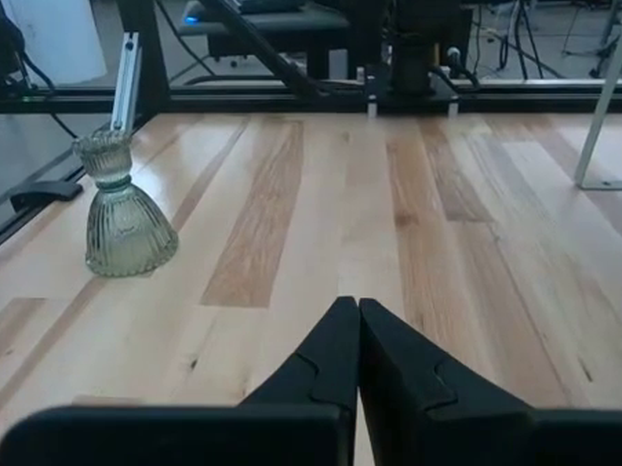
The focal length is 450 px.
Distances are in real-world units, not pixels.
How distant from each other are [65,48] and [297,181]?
3600 millimetres

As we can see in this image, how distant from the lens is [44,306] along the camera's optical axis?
29.0cm

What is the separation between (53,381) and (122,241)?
10.2 centimetres

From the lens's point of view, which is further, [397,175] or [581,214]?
[397,175]

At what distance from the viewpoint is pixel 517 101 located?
0.59m

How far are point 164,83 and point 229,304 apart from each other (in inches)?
17.28

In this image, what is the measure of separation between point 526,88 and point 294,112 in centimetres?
32.8

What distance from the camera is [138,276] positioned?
0.31 meters

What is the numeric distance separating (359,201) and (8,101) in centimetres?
55.3

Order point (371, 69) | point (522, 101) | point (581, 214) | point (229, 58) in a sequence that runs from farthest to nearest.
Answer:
1. point (229, 58)
2. point (371, 69)
3. point (522, 101)
4. point (581, 214)

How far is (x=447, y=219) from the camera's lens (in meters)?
0.37

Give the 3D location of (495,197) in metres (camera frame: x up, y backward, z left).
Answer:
(0.031, -0.397, -0.165)

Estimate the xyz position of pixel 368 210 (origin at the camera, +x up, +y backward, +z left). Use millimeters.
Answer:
(19, -385, -50)

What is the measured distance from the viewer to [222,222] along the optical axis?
37.4cm

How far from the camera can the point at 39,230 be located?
0.37 metres

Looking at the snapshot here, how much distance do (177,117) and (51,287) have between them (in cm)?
36.2

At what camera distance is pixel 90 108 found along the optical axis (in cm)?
64.0

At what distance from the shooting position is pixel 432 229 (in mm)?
356

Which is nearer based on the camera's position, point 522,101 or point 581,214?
point 581,214

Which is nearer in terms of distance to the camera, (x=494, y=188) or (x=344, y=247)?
(x=344, y=247)

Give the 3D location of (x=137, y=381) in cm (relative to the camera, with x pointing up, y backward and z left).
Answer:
(-7.9, -23.7, 9.2)

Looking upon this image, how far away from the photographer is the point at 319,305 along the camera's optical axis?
0.28m

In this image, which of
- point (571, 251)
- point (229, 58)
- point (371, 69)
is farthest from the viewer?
point (229, 58)
